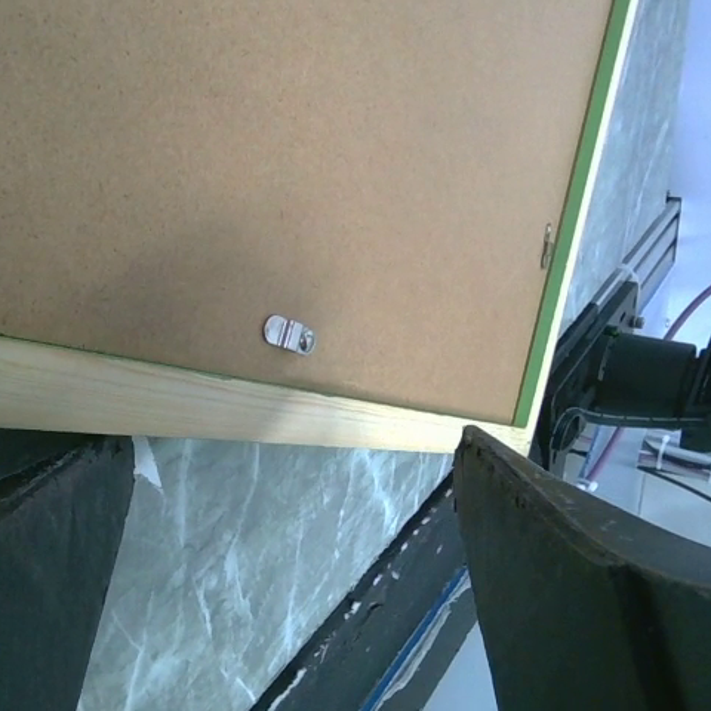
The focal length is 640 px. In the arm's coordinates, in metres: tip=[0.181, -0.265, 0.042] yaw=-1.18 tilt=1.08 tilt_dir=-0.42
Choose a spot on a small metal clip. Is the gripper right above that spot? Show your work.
Small metal clip: at (285, 332)
Where the gripper would land: (244, 421)
Error right in the picture ≈ 0.024 m
Error up in the picture ≈ 0.018 m
Picture right, in the arm's axes = (cos(yaw), sin(yaw)) = (cos(-1.18), sin(-1.18)) = (0.381, -0.925)
Picture up, in the arm's axes = (-sin(yaw), cos(yaw)) = (0.925, 0.381)
Move = error right × picture right + error up × picture up = 0.024 × (0.381, -0.925) + 0.018 × (0.925, 0.381) = (0.026, -0.015) m
New position = tip + move = (0.181, -0.265) + (0.026, -0.015) = (0.207, -0.280) m
Length of the move = √(0.026² + (-0.015)²) = 0.030 m
Lined up (within 0.02 m)? 0.030 ≥ 0.02, so no
